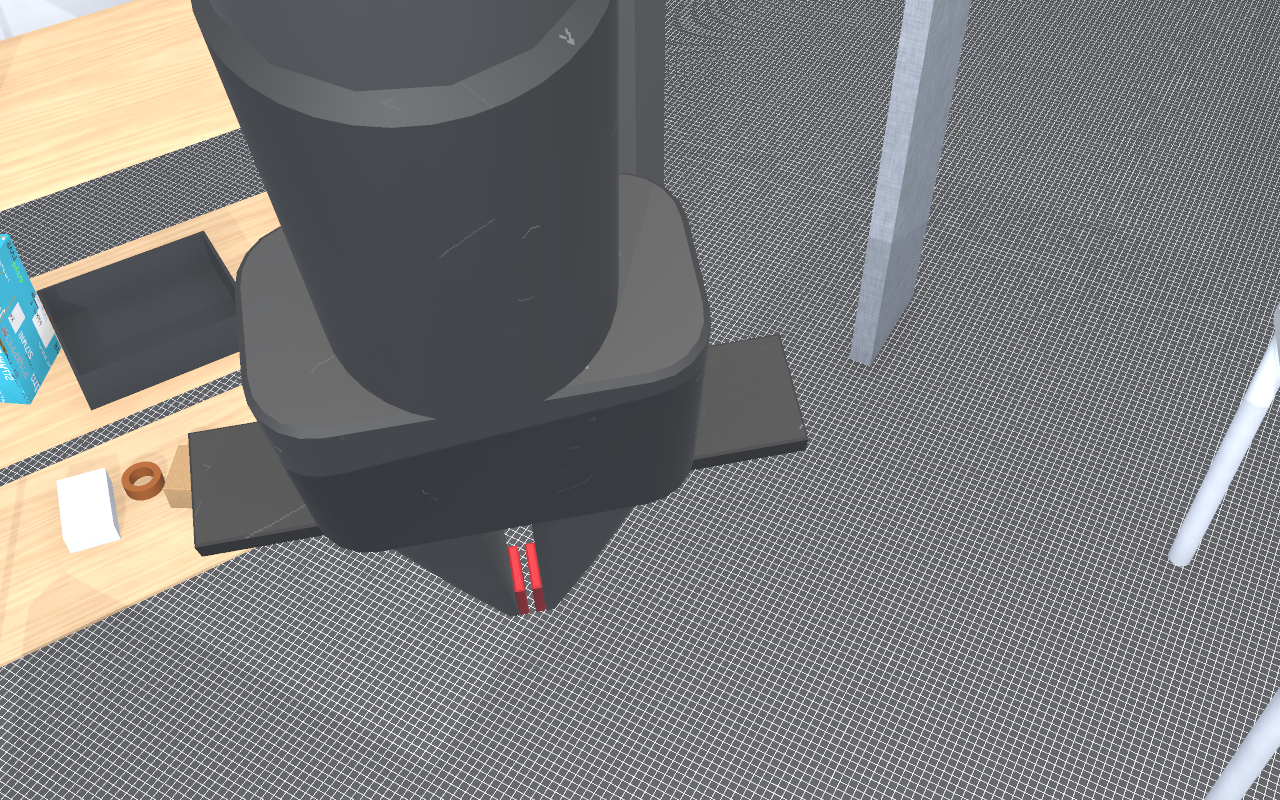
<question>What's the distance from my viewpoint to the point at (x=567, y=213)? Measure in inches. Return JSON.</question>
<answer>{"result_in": 6.3}</answer>
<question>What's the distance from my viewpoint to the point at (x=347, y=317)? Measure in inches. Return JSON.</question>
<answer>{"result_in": 6.9}</answer>
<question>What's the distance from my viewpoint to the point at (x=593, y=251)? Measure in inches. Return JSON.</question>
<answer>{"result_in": 6.9}</answer>
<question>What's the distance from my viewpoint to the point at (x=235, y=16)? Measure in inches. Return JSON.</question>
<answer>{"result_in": 5.2}</answer>
